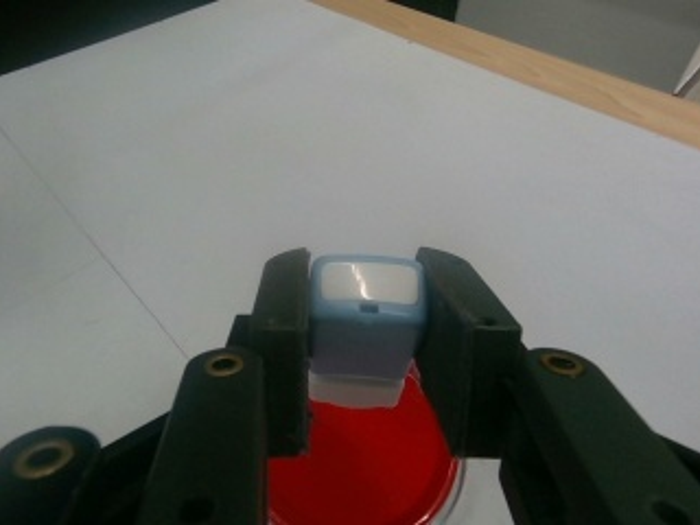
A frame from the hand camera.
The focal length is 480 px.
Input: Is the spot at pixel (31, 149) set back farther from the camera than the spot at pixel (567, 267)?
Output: yes
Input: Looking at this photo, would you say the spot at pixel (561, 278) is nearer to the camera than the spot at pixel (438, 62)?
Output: yes
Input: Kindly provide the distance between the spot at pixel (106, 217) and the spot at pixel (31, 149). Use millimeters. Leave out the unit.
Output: 97
